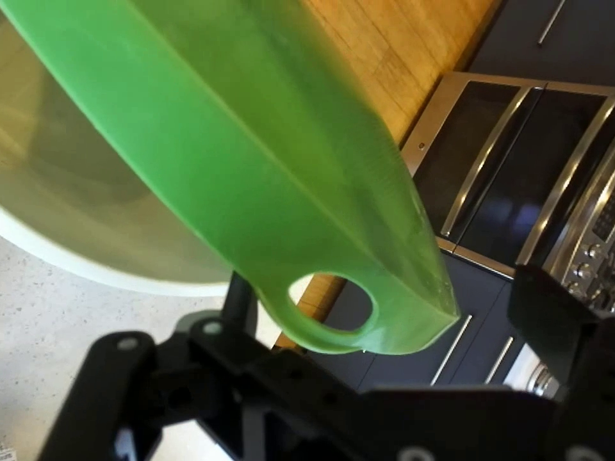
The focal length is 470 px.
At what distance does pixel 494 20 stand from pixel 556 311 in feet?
7.97

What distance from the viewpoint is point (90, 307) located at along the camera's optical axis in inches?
20.13

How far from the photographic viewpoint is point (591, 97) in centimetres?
169.1

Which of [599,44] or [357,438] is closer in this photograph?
[357,438]

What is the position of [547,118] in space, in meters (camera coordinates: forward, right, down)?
(1.765, 0.884, -0.413)

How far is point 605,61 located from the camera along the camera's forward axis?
1.76 metres

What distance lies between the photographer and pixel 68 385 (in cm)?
52.5

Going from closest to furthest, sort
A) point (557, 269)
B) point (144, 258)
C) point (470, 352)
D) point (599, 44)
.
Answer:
point (144, 258) → point (557, 269) → point (470, 352) → point (599, 44)

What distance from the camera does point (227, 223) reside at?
0.12 meters

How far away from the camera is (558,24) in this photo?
1.95m

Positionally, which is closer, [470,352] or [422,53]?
[470,352]

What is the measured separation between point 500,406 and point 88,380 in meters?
0.08

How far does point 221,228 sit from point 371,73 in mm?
1911

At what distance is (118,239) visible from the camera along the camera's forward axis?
0.37 m

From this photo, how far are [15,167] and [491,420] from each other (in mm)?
422

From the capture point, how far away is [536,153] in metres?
1.73

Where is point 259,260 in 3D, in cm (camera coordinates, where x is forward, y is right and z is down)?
(13.3, -1.4, 0.8)

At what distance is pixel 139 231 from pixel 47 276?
13.6cm

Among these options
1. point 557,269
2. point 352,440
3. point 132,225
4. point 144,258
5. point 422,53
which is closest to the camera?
point 352,440

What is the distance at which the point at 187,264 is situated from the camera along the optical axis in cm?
37.5

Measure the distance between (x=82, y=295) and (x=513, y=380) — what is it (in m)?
1.45

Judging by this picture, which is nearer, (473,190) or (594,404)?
(594,404)

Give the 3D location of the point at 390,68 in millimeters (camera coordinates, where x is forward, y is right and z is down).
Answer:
(1968, 343, -673)
